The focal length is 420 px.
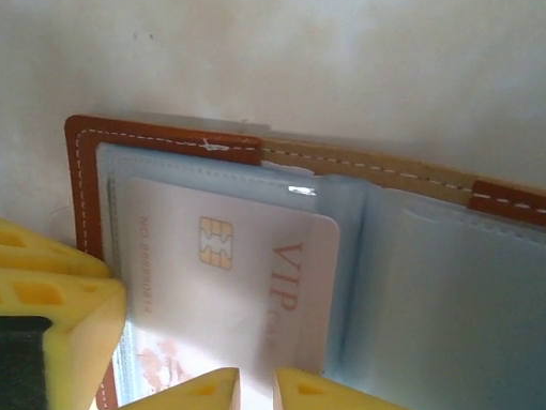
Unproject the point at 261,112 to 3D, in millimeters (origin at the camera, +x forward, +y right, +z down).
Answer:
(94, -3, -20)

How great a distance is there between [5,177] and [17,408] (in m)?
0.086

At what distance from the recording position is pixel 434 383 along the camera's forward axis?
3.29 inches

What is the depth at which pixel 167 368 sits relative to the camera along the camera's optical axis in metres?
0.112

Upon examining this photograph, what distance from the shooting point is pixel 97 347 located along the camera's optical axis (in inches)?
3.70

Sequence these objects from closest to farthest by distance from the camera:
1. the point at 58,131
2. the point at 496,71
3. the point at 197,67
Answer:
the point at 496,71, the point at 197,67, the point at 58,131

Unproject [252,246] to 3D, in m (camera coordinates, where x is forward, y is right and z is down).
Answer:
(0.090, -0.005, 0.009)

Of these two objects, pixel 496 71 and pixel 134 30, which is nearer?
pixel 496 71

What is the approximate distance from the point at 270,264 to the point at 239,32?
0.163 ft

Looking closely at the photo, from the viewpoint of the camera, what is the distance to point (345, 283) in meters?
0.086

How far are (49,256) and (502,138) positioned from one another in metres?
0.105

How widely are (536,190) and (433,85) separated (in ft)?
0.085

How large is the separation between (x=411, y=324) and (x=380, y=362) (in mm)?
12

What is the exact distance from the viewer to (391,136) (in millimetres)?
85

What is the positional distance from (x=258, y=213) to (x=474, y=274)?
4.2 centimetres

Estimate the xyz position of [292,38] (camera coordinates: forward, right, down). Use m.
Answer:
(0.087, 0.004, -0.034)

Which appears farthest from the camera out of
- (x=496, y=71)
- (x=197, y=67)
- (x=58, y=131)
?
(x=58, y=131)

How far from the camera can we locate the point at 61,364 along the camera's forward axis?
7.7 cm

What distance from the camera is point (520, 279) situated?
74 mm

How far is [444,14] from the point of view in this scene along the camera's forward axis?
0.250ft

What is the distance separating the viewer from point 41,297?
90mm

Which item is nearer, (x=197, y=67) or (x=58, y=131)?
(x=197, y=67)
